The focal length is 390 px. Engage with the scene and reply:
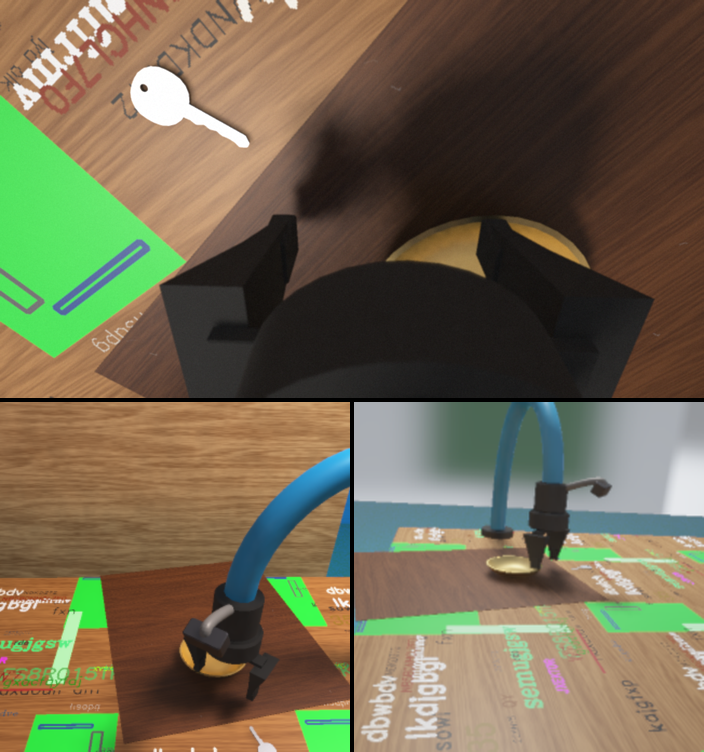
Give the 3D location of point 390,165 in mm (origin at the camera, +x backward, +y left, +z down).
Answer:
(-186, -18, -16)

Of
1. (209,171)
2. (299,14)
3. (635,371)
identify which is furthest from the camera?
(635,371)

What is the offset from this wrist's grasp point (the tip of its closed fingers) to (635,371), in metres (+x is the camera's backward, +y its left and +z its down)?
(-0.066, -0.161, 0.091)

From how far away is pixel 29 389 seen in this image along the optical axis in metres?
0.26

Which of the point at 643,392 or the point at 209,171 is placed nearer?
the point at 209,171

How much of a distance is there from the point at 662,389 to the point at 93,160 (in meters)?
0.36

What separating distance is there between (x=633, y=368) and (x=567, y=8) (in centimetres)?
21.9

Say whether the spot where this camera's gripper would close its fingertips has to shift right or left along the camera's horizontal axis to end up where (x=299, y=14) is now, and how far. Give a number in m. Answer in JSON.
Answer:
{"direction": "left", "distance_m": 0.038}

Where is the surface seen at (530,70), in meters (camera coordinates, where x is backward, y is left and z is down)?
(-0.167, -0.076, -0.055)

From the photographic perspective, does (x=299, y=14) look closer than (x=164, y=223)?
Yes

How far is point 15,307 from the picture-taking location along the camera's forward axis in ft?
0.74

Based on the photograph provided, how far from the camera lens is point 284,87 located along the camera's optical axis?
172 mm

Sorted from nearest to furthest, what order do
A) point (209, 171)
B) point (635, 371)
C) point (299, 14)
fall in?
point (299, 14), point (209, 171), point (635, 371)

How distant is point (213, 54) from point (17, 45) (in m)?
0.08

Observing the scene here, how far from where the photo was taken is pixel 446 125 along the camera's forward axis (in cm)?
17.8

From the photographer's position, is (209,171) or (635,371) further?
(635,371)

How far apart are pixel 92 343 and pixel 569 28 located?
0.30 metres

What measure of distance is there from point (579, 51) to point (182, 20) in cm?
16.6

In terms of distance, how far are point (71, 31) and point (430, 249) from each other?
0.19 m

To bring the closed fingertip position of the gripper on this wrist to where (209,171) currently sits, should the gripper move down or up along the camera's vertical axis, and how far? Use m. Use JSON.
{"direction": "up", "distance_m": 0.030}

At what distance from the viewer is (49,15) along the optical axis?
16.0 centimetres

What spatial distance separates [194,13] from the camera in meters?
0.16

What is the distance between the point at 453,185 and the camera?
0.625 ft

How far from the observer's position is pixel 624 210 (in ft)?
0.64

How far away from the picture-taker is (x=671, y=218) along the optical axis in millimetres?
197

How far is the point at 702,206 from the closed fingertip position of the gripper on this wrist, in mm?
160

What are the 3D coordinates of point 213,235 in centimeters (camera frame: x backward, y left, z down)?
(-20.4, 7.2, 1.9)
